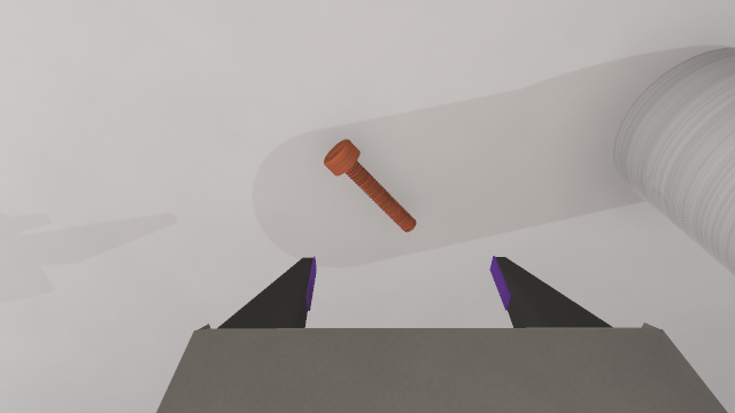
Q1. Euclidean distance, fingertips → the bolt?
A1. 7.4 centimetres

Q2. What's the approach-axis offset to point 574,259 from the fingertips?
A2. 8.9 centimetres

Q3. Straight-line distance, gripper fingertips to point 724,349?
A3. 34.5 centimetres

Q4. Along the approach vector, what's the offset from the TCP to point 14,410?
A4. 8.2 centimetres

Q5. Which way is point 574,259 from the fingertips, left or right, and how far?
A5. right: 12.9 centimetres

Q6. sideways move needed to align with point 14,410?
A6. left: 34.4 centimetres

